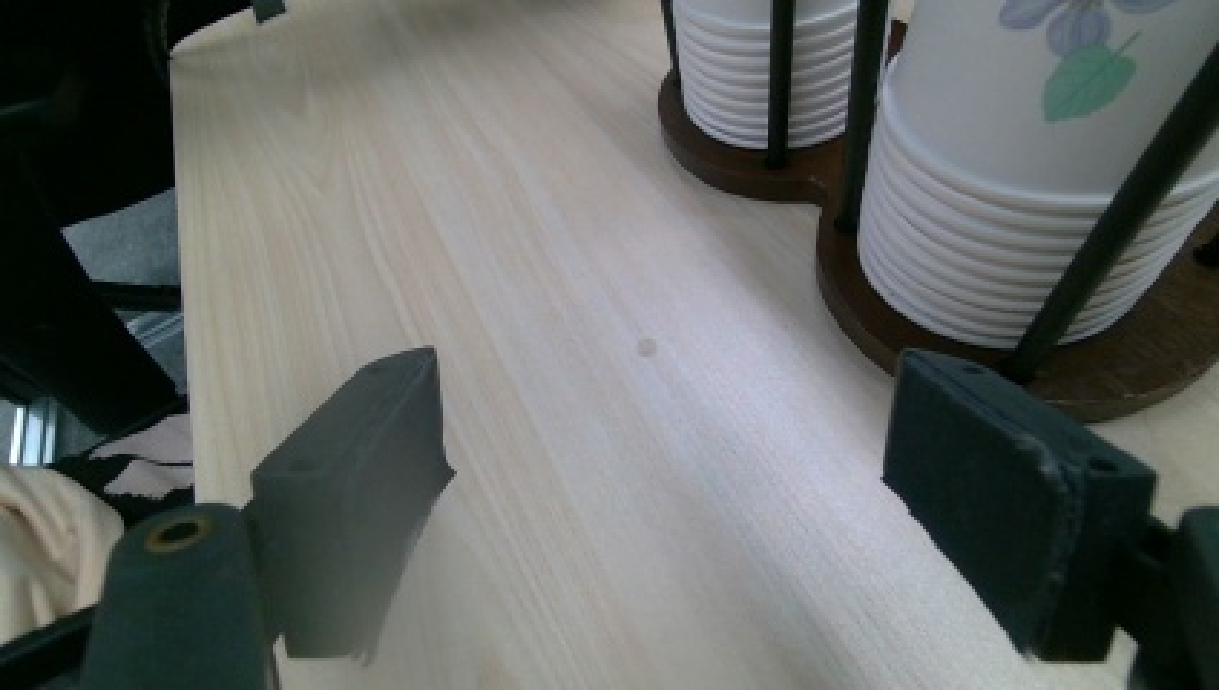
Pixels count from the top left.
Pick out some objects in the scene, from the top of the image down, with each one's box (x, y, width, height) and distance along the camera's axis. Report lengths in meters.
dark wooden canister rack: [658, 0, 561, 423]; 0.153 m
white ribbed ceramic canister: [860, 0, 359, 348]; 0.118 m
white ribbed ceramic canister: [673, 0, 184, 150]; 0.195 m
beige cloth: [0, 466, 124, 178]; 0.254 m

